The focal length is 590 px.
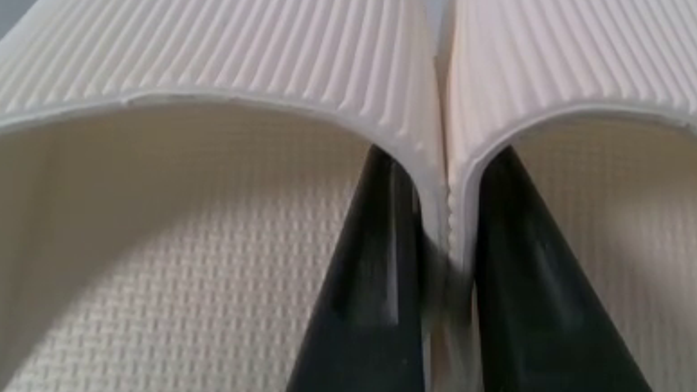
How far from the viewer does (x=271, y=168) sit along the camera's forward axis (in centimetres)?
14.3

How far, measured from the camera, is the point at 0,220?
13.2 cm

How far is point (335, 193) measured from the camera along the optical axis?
0.470ft

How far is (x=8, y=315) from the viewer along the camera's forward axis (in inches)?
5.26

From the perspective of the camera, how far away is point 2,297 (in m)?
0.135

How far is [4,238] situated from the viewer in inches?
5.30
